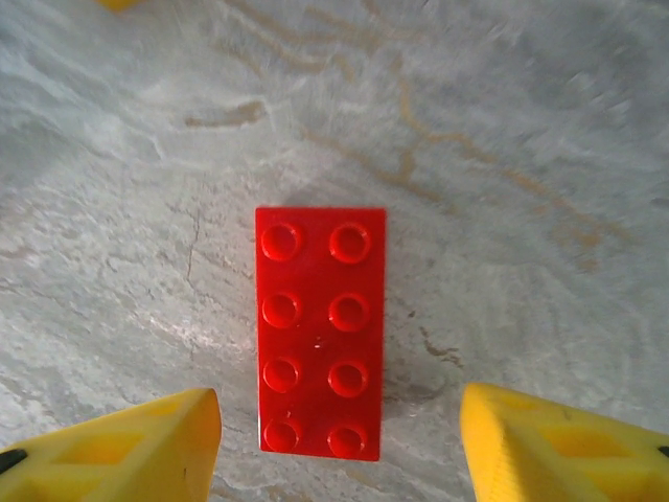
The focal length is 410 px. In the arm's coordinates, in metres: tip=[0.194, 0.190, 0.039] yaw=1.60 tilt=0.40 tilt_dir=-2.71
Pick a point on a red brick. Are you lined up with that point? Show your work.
Red brick: pixel (320, 345)
Where the gripper would land: (343, 396)
Error right in the picture ≈ -0.006 m
Error up in the picture ≈ 0.013 m
Picture right, in the arm's axes = (cos(yaw), sin(yaw)) = (cos(1.60), sin(1.60)) = (-0.029, 1.000)
Picture up, in the arm's axes = (-sin(yaw), cos(yaw)) = (-1.000, -0.029)
Move = error right × picture right + error up × picture up = -0.006 × (-0.029, 1.000) + 0.013 × (-1.000, -0.029) = (-0.013, -0.006) m
Goal = tip + move = (0.194, 0.190) + (-0.013, -0.006) = (0.181, 0.184) m
Distance to move = √((-0.013)² + (-0.006)²) = 0.014 m
Lined up (within 0.02 m)? 0.014 < 0.02, so yes
